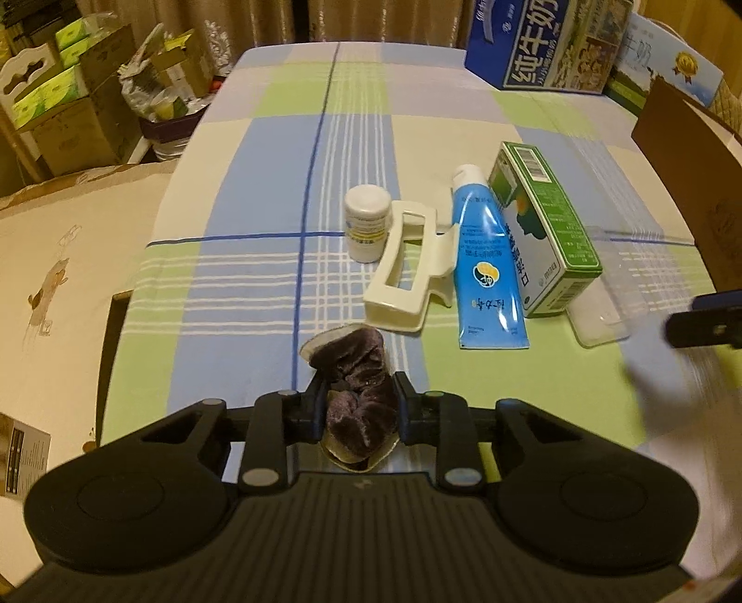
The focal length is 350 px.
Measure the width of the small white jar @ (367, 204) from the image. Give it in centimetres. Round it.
3

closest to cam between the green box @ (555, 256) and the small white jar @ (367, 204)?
green box

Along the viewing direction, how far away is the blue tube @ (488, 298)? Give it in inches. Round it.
8

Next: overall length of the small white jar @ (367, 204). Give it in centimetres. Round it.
5

